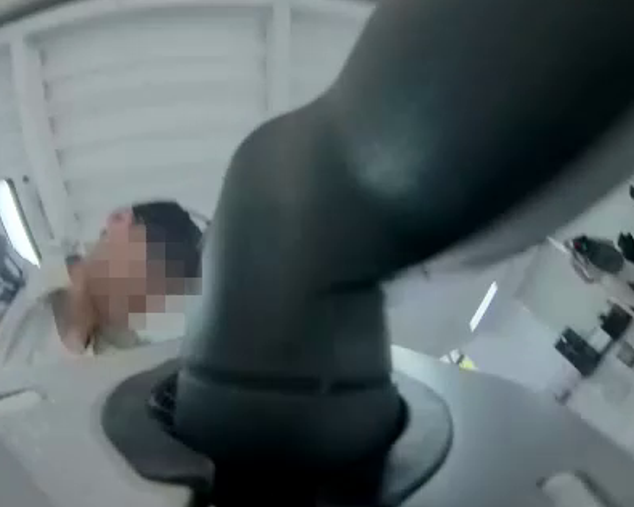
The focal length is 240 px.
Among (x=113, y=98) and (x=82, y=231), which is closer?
(x=113, y=98)

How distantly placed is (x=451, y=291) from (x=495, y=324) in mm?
2295

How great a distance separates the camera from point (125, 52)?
2.998 feet

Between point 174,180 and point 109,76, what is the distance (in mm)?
869

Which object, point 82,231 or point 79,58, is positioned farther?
point 82,231

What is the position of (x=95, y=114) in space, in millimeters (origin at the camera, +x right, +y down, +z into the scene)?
(-1455, -880, 1035)

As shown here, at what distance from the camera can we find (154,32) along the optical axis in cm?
92.8

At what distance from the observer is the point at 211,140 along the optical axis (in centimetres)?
149.4

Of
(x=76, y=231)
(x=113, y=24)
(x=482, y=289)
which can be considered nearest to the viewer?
(x=113, y=24)

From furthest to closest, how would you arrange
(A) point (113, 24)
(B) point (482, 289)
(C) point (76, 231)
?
(B) point (482, 289) > (C) point (76, 231) > (A) point (113, 24)

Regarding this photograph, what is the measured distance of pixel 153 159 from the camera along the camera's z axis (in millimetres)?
1381

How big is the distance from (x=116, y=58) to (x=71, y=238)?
1.410 meters

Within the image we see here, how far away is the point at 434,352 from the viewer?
16.989 feet

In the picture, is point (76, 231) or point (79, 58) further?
point (76, 231)

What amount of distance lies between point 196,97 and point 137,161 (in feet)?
2.059

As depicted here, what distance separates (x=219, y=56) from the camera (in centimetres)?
119.6

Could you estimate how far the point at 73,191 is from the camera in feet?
3.976

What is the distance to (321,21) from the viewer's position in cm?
131.4

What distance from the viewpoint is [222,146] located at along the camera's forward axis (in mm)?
1554

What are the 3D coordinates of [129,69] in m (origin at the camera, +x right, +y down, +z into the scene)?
(-1.181, -1.151, 0.988)

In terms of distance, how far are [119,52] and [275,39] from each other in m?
1.042

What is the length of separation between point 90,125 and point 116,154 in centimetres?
27.7

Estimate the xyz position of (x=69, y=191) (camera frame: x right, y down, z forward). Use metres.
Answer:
(-1.799, -0.386, 1.199)
